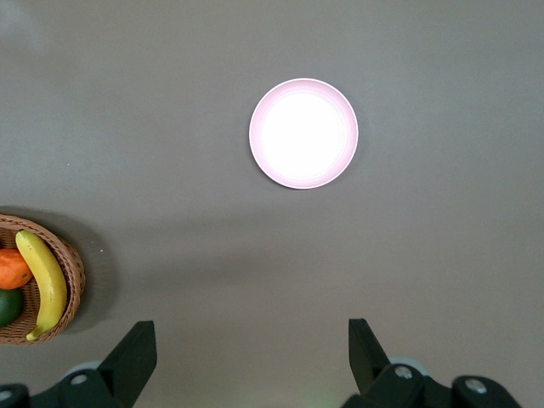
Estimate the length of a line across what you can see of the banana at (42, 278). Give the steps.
Physical span ≈ 17.0 cm
Opposite edges: (37, 236), (48, 330)
Apparent span = sqrt((48 - 37)^2 + (330 - 236)^2) = 95 px
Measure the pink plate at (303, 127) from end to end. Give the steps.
Physical span ≈ 19.8 cm
Opposite edges: (303, 78), (303, 188)
Apparent span = 188 - 78 = 110 px
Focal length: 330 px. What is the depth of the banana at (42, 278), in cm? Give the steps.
Depth = focal length * physical span / apparent span = 330 * 17.0 / 95 = 59.1 cm
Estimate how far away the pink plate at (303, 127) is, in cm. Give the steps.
Depth = focal length * physical span / apparent span = 330 * 19.8 / 110 = 59.4 cm
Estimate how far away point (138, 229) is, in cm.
65.0
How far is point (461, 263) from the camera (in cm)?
64.5
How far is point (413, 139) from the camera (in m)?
0.616
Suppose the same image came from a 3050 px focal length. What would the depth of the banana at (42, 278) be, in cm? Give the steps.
Depth = focal length * physical span / apparent span = 3050 * 17.0 / 95 = 545.8 cm
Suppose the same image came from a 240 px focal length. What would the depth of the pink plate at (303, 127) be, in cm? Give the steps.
Depth = focal length * physical span / apparent span = 240 * 19.8 / 110 = 43.2 cm
